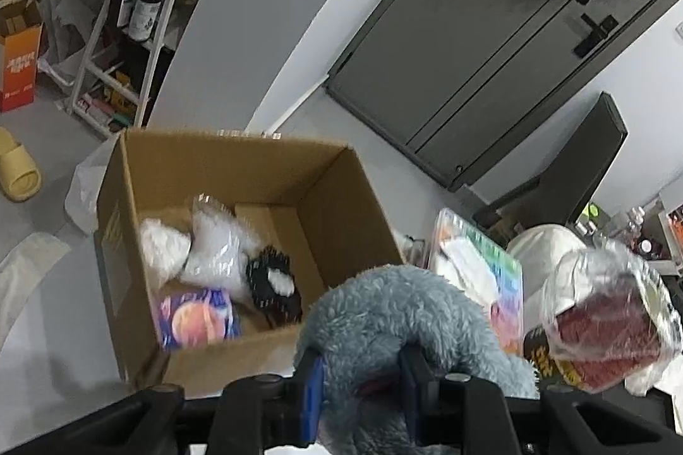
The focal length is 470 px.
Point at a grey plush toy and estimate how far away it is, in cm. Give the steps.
Pixel: (362, 321)
Endpoints: (328, 451), (472, 301)
Size in pixels = √((472 - 328)² + (451 - 301)²) = 208 px
Real size ≈ 6.9 cm
Distance from the camera = focal length · real size / size in pixels = 470 · 6.9 / 208 = 15.6 cm
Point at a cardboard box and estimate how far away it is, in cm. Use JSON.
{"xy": [306, 196], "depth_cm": 43.9}
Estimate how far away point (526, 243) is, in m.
1.43
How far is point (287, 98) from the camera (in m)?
1.30
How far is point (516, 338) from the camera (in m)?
0.46
